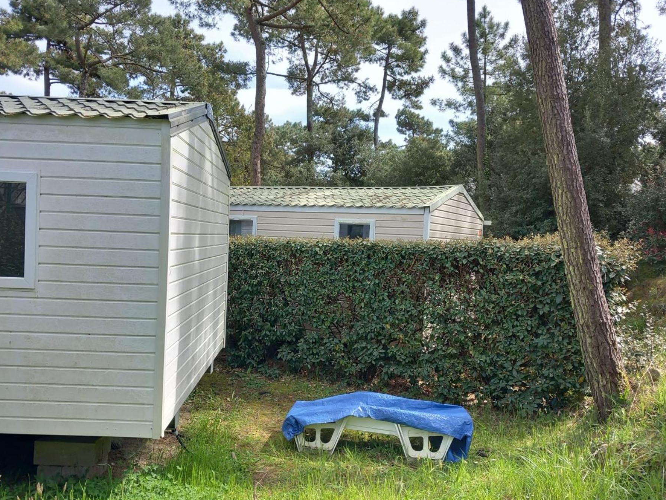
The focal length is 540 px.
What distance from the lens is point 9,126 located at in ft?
12.7

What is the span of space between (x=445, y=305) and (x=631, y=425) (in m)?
2.59

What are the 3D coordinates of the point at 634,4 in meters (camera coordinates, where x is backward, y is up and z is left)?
(-18.55, 8.36, -10.26)

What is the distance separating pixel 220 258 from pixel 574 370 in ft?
14.7

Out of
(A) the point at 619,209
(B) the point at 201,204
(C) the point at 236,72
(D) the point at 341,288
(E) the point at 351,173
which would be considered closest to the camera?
(B) the point at 201,204

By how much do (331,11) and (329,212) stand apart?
642cm

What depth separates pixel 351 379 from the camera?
7435 millimetres

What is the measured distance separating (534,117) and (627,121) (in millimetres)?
3059

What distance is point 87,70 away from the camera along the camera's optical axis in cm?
2094

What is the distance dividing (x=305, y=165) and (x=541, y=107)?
21468 millimetres

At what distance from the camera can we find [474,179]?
24.0 metres

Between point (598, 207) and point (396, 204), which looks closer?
point (396, 204)

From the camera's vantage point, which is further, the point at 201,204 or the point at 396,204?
the point at 396,204

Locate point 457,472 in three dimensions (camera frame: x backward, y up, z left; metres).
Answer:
(-4.34, -1.80, -1.01)

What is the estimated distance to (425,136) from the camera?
2989 cm

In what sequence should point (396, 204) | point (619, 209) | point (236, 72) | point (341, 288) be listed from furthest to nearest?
point (236, 72), point (619, 209), point (396, 204), point (341, 288)

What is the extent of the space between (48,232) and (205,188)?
72.9 inches

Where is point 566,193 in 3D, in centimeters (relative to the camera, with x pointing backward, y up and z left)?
(-550, 57, -238)

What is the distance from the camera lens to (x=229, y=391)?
23.1 feet

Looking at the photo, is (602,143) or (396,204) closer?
(396,204)

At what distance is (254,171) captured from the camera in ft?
60.3

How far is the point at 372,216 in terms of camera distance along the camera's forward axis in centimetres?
1171

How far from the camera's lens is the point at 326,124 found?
2862cm
